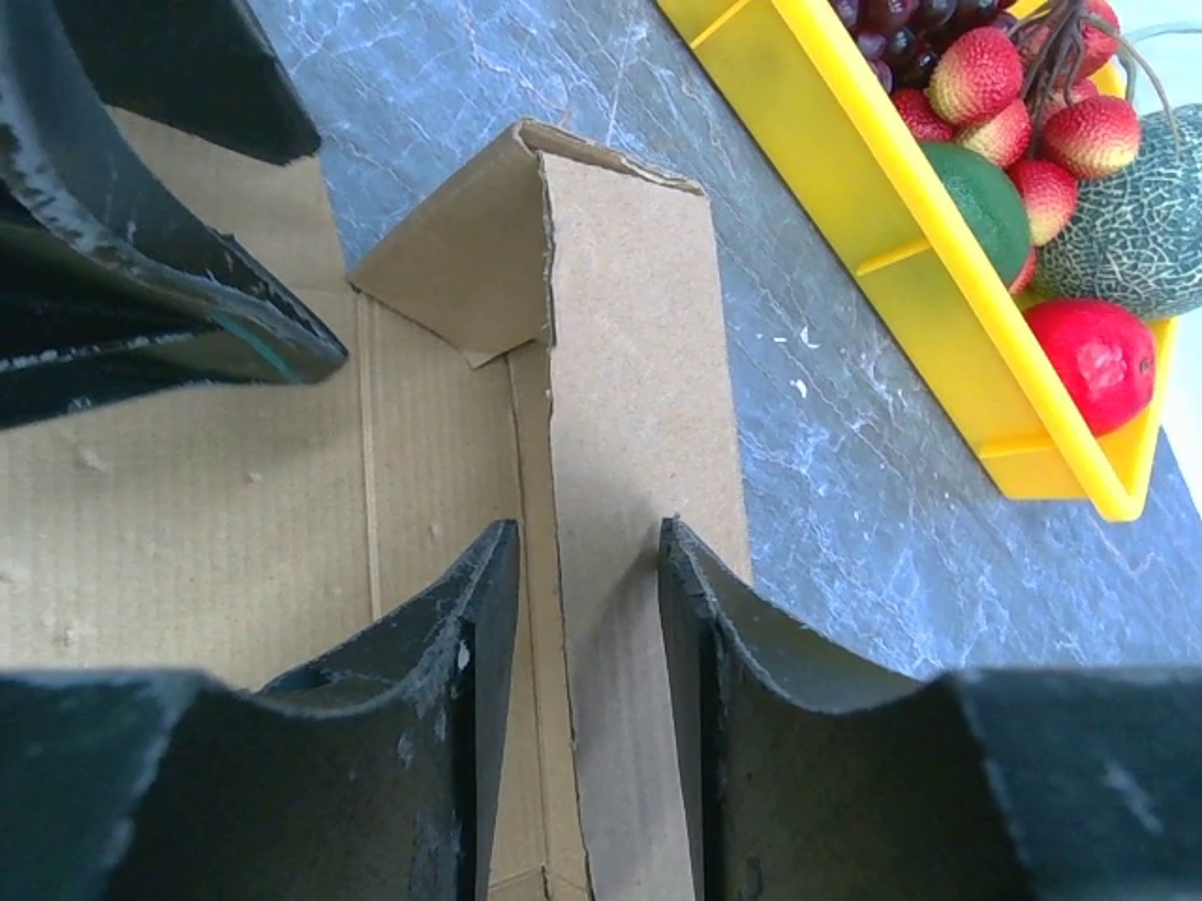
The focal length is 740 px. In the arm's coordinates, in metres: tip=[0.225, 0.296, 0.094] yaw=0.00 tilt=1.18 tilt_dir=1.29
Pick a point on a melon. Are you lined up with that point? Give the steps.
Melon: pixel (1129, 248)
Going straight down, the gripper lands at: (586, 541)
Error right in the image ≈ 0.337 m
Error up in the image ≈ 0.163 m
Image right, in the arm's axes = (cos(yaw), sin(yaw)) = (cos(0.00), sin(0.00)) = (1.000, 0.000)
Image up, in the arm's axes = (-sin(yaw), cos(yaw)) = (0.000, 1.000)
Move = error right × image right + error up × image up = 0.337 × (1.000, 0.000) + 0.163 × (0.000, 1.000) = (0.337, 0.163) m
Goal = tip + move = (0.225, 0.296) + (0.337, 0.163) = (0.562, 0.459) m
Distance to move = √(0.337² + 0.163²) = 0.374 m
Lined up (within 0.02 m)? 0.374 ≥ 0.02, so no
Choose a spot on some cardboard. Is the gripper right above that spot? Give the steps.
Cardboard: pixel (222, 530)
Going straight down, the gripper lands at: (586, 541)
Error right in the image ≈ -0.057 m
Error up in the image ≈ 0.007 m
Image right, in the arm's axes = (cos(yaw), sin(yaw)) = (cos(0.00), sin(0.00)) = (1.000, 0.000)
Image up, in the arm's axes = (-sin(yaw), cos(yaw)) = (0.000, 1.000)
Move = error right × image right + error up × image up = -0.057 × (1.000, 0.000) + 0.007 × (0.000, 1.000) = (-0.057, 0.007) m
Goal = tip + move = (0.225, 0.296) + (-0.057, 0.007) = (0.168, 0.303) m
Distance to move = √((-0.057)² + 0.007²) = 0.057 m
Lined up (within 0.02 m)? 0.057 ≥ 0.02, so no
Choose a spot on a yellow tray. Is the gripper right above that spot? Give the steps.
Yellow tray: pixel (791, 70)
Going straight down, the gripper lands at: (586, 541)
Error right in the image ≈ 0.120 m
Error up in the image ≈ 0.190 m
Image right, in the arm's axes = (cos(yaw), sin(yaw)) = (cos(0.00), sin(0.00)) = (1.000, 0.000)
Image up, in the arm's axes = (-sin(yaw), cos(yaw)) = (0.000, 1.000)
Move = error right × image right + error up × image up = 0.120 × (1.000, 0.000) + 0.190 × (0.000, 1.000) = (0.120, 0.190) m
Goal = tip + move = (0.225, 0.296) + (0.120, 0.190) = (0.345, 0.486) m
Distance to move = √(0.120² + 0.190²) = 0.225 m
Lined up (within 0.02 m)? 0.225 ≥ 0.02, so no
